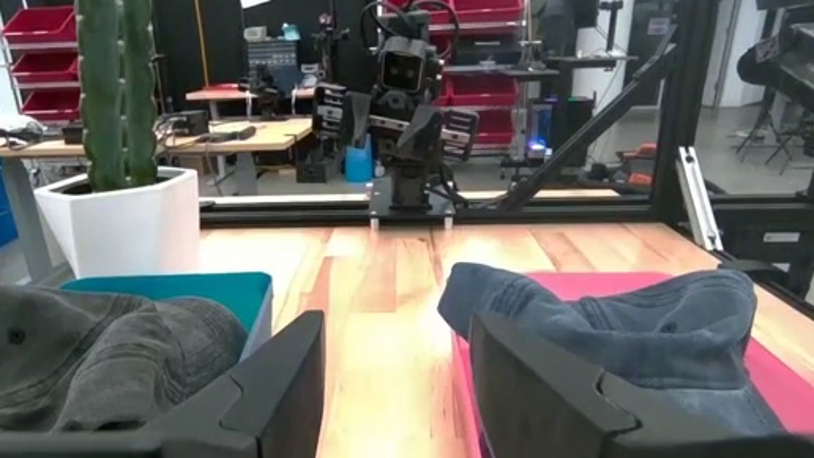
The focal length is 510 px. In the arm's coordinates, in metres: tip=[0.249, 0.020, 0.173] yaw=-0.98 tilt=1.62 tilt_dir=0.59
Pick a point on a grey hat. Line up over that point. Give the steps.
Grey hat: pixel (14, 359)
Going straight down, the gripper lands: below the image
Offset right in the image: about -0.205 m
Offset up in the image: about 0.153 m
Image right, in the arm's axes = (cos(yaw), sin(yaw)) = (cos(-0.98), sin(-0.98)) = (0.557, -0.830)
Image up, in the arm's axes = (-sin(yaw), cos(yaw)) = (0.830, 0.557)
Move = offset right * image right + offset up * image up = -0.205 * (0.557, -0.830) + 0.153 * (0.830, 0.557) = (0.013, 0.255) m
Target = tip + move = (0.249, 0.020) + (0.013, 0.255) = (0.262, 0.275) m
Distance to move = sqrt(0.013^2 + 0.255^2) = 0.255 m
Lined up before the move (within 0.02 m)? 0.255 >= 0.02, so no
